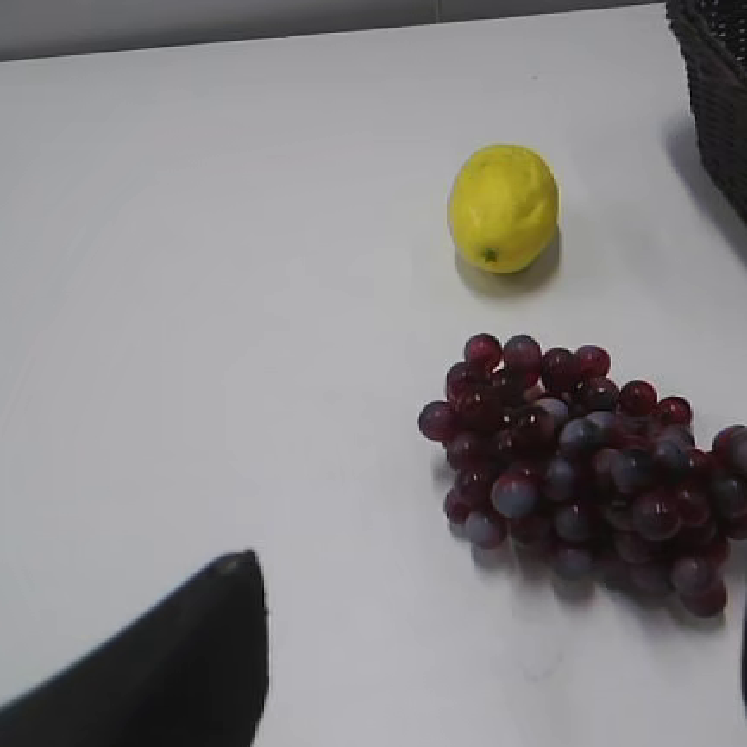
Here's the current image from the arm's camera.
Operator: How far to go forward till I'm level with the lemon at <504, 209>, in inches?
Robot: 13.9
